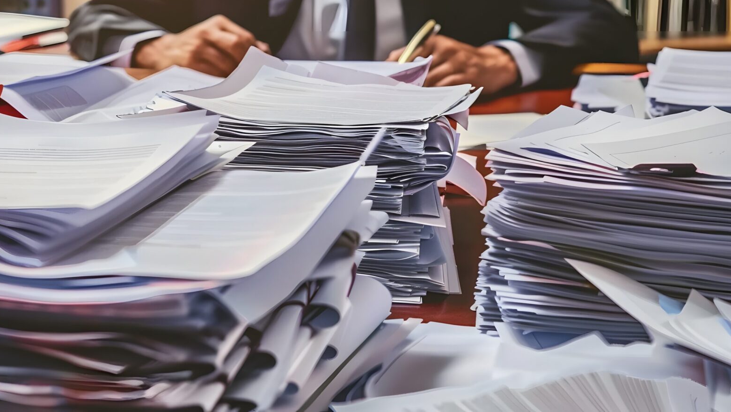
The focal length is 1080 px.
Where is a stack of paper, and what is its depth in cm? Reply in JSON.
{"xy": [343, 137], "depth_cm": 74.6}
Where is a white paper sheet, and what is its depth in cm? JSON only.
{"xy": [318, 99], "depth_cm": 85.3}
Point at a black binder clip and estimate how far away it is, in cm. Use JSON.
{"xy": [663, 170], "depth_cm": 65.4}
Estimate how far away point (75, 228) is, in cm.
52.9
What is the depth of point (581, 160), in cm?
67.4
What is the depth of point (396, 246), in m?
0.74
